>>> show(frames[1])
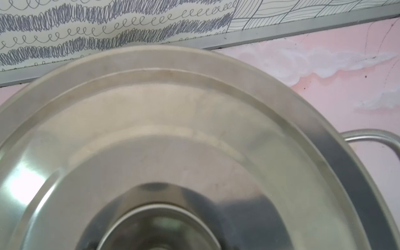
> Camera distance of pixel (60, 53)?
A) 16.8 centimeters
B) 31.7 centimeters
B
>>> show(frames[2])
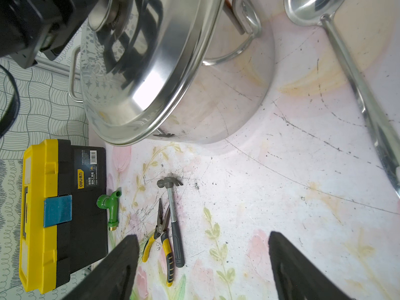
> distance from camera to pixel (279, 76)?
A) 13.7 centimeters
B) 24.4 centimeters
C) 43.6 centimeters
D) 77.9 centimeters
B
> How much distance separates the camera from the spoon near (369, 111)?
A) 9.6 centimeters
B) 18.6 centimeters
B
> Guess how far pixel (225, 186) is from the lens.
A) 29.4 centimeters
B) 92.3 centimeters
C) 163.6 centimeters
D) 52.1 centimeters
A
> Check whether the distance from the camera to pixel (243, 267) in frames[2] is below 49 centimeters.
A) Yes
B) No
A
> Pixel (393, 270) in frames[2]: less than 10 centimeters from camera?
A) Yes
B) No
B
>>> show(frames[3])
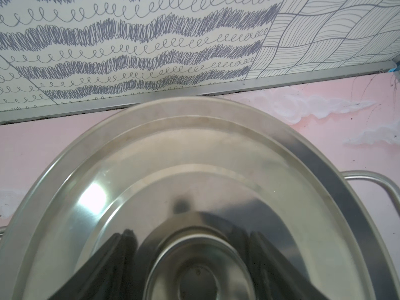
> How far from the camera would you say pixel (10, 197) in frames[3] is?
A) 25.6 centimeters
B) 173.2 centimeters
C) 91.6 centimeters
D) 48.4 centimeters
A
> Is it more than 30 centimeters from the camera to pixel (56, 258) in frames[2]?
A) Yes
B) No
A
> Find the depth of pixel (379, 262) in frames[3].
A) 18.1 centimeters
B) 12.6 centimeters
B
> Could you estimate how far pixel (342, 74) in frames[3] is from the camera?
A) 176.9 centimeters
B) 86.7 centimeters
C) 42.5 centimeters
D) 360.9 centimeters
C
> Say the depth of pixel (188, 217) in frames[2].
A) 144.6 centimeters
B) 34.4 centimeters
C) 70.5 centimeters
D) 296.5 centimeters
B
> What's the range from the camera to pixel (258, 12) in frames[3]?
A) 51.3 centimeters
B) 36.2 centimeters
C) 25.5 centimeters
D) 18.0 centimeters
C
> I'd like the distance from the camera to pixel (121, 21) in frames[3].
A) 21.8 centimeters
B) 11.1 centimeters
A
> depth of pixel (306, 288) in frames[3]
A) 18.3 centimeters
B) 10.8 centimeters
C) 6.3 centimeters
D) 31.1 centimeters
C
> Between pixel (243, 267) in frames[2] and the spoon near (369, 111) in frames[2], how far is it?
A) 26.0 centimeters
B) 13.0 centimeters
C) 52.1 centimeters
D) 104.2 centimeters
A
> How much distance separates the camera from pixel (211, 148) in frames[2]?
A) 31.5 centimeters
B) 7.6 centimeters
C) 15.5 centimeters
A
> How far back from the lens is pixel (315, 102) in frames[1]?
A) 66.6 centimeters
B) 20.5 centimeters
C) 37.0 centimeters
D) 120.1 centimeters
C
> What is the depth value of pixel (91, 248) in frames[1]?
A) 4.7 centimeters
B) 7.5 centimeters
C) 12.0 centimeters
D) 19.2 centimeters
B
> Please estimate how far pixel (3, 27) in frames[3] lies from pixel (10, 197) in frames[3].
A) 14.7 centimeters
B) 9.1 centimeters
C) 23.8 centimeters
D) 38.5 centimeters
C
